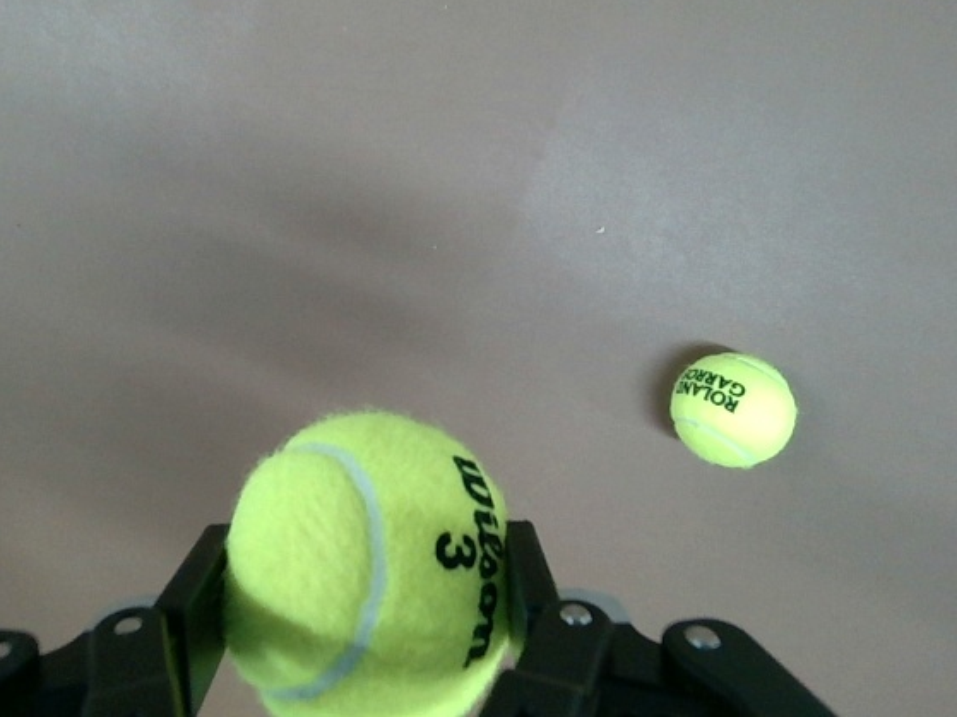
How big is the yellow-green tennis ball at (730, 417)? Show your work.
Physical size ≈ 6.5 cm
Edges: (719, 464), (746, 357)
Apparent size = √((746 - 719)² + (464 - 357)²) = 110 px
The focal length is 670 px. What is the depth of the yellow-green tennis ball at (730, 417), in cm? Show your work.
Distance = focal length × physical size / apparent size = 670 × 6.5 / 110 = 39.6 cm
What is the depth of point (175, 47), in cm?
44.6
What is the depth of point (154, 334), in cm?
47.8
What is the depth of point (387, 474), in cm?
13.2
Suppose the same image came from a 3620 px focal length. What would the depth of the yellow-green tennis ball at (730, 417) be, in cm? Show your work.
Distance = focal length × physical size / apparent size = 3620 × 6.5 / 110 = 213.9 cm
